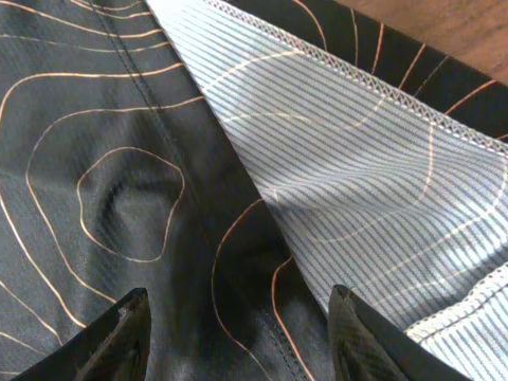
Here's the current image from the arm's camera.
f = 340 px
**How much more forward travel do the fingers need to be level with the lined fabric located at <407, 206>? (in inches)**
Roughly 0.9 inches

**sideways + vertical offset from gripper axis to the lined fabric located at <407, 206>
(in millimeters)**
Right by 53 millimeters; up by 22 millimeters

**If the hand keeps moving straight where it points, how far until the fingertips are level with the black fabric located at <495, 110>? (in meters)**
Roughly 0.031 meters

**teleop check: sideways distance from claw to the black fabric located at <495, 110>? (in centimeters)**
Right by 7.7 centimeters

